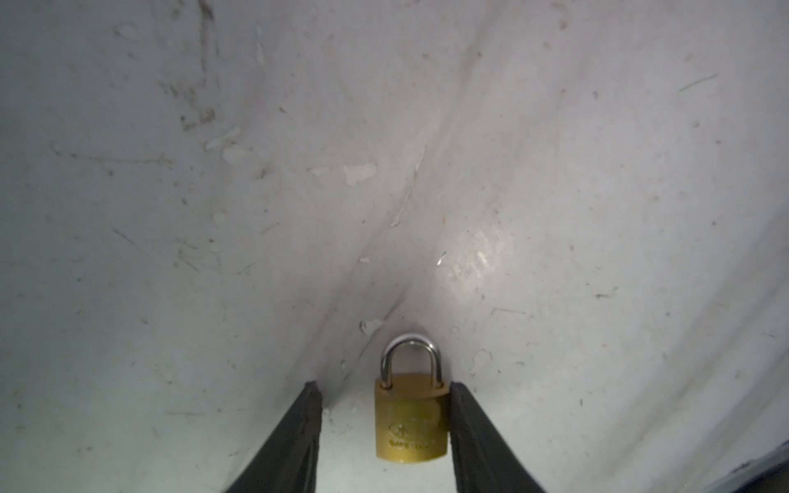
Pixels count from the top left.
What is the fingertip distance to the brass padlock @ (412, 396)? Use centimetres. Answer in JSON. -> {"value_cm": 1.2}
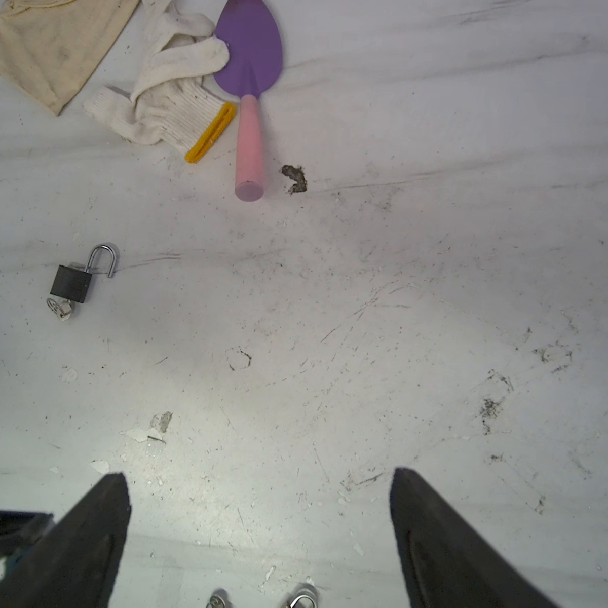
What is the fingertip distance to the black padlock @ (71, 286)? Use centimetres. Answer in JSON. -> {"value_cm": 29.8}
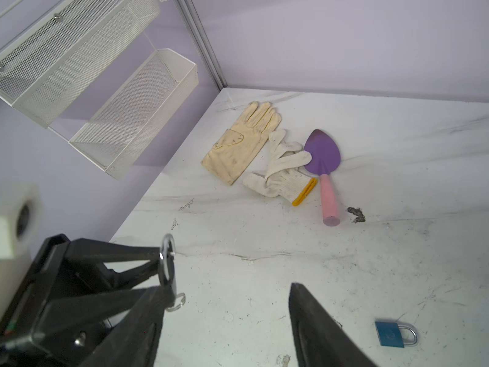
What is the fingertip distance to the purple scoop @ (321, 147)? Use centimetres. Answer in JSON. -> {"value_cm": 42.3}
